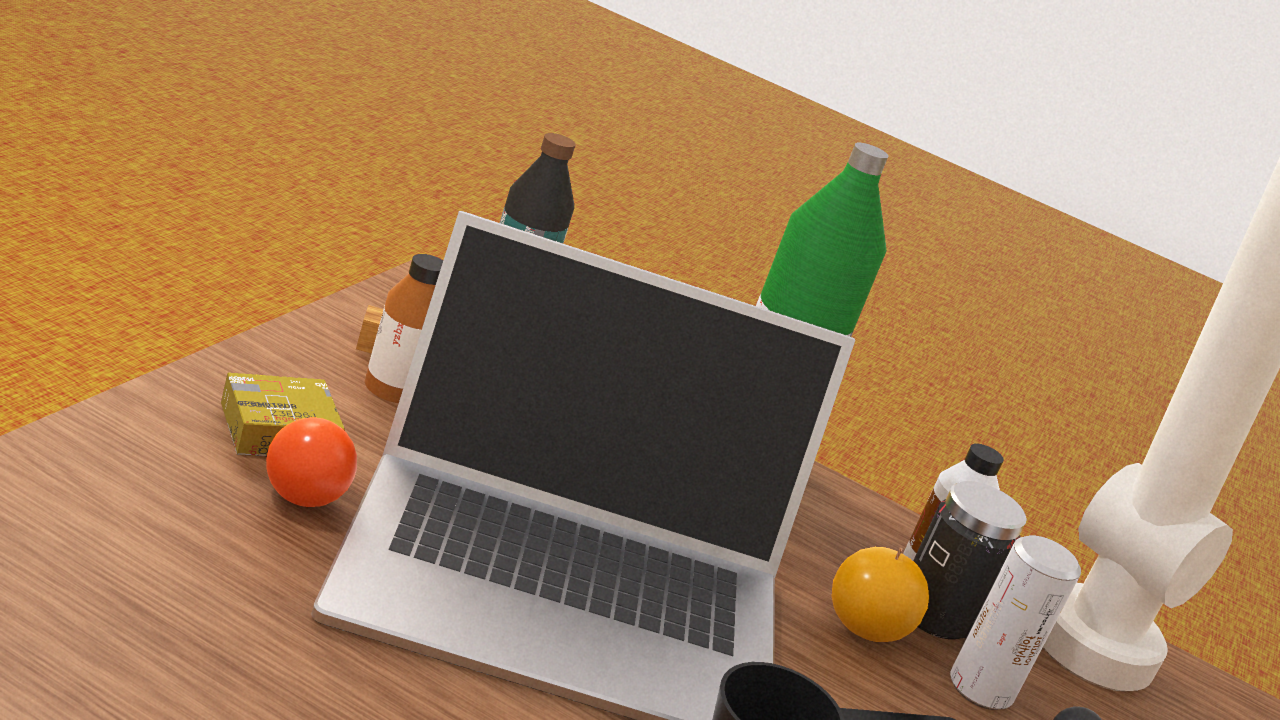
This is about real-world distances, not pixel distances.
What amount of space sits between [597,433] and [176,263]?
7.427 ft

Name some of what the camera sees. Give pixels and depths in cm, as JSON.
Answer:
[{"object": "box", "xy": [271, 407], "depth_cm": 125.1}, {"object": "jar", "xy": [965, 555], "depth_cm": 127.4}]

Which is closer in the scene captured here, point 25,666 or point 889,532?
point 25,666

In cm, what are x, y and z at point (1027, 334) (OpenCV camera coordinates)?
(108.5, -7.1, 451.1)

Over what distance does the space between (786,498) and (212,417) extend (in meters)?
0.459

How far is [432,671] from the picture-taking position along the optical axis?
108.0cm

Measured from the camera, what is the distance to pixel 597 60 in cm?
556.3

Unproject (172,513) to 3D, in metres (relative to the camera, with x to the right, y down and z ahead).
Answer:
(-0.332, 0.109, 1.144)

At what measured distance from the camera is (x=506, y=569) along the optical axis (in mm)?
1187

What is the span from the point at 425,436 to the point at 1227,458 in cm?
62.3

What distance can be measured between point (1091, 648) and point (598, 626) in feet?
1.399

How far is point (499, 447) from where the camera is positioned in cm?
127.8

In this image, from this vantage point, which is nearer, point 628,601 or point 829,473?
point 628,601

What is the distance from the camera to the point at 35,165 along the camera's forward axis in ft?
11.563

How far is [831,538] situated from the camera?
1.402 meters

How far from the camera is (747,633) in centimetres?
121.3

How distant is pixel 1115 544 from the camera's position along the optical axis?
129.9cm

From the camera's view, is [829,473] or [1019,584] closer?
[1019,584]
